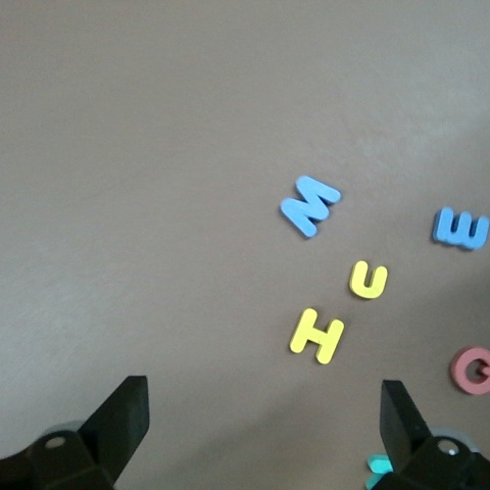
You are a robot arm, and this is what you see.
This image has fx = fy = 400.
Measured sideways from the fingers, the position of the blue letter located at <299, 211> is 0.7 inches to the right.
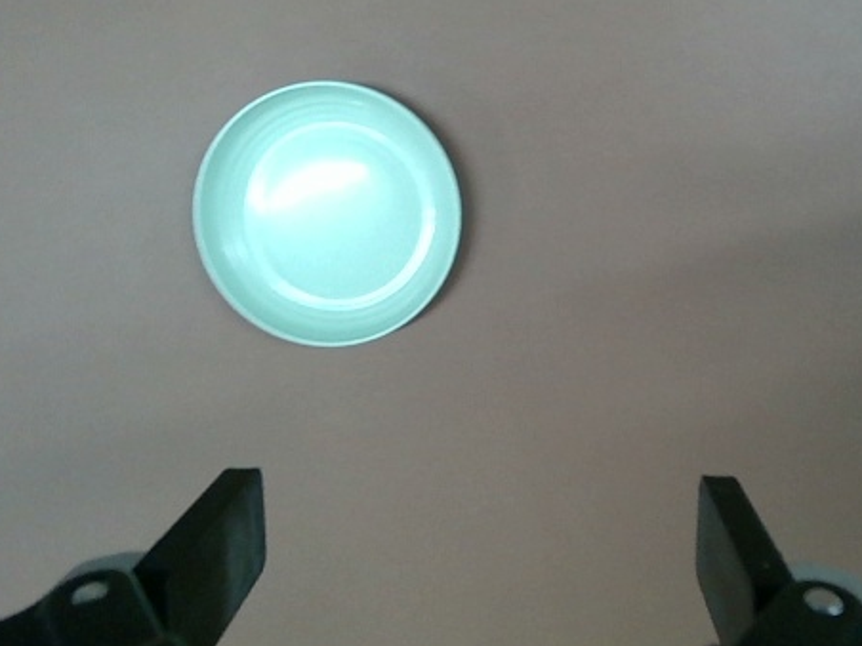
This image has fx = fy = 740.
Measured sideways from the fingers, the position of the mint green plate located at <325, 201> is 5.8 inches to the left.
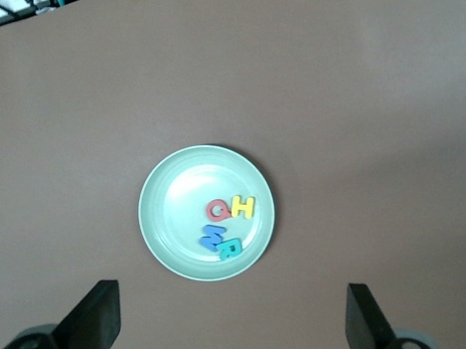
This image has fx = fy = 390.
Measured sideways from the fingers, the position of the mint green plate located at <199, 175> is 3.1 inches to the left.
